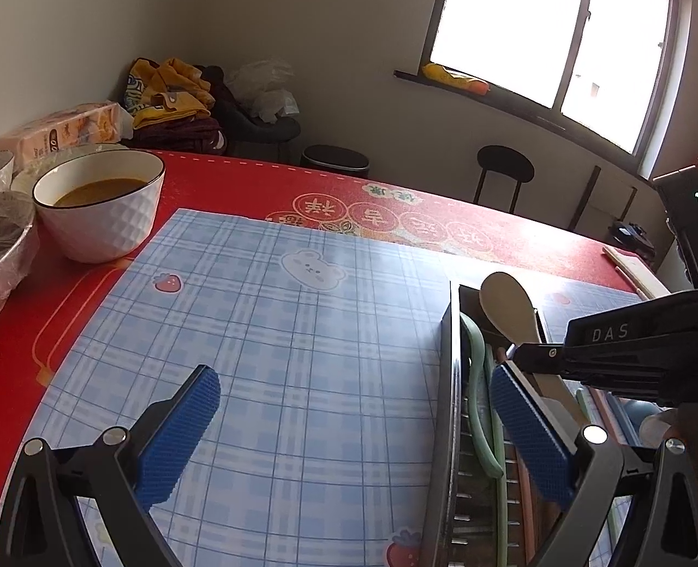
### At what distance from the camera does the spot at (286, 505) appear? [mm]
152 mm

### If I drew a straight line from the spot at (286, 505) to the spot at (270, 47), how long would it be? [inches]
49.9 in

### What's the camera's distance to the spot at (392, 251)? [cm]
38.4 cm

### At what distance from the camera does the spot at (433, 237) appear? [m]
0.437 m

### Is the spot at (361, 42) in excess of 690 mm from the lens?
yes

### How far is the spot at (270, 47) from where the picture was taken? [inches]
37.4 in

